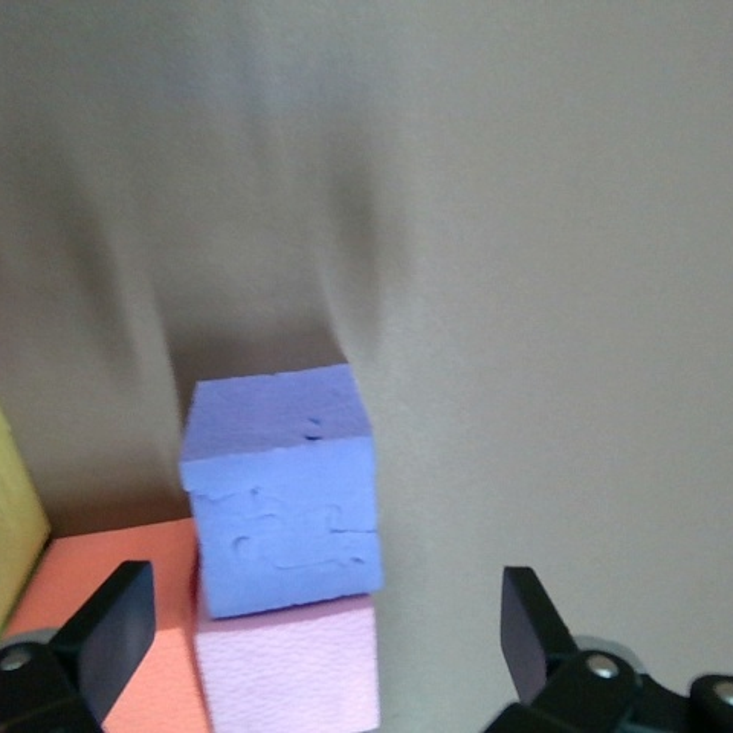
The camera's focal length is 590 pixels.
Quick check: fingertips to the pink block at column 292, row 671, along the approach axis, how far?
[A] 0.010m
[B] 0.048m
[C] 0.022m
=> C
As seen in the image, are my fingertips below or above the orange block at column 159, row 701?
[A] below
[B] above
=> B
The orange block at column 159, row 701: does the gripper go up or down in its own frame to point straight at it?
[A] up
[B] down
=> B
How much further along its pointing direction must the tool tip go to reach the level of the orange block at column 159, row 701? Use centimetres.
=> 2.5cm
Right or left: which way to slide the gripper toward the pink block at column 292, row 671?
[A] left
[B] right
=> A
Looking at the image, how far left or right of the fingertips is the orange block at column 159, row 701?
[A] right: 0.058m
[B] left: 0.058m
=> B
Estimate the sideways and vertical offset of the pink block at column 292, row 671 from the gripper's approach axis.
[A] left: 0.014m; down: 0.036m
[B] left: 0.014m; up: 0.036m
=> A
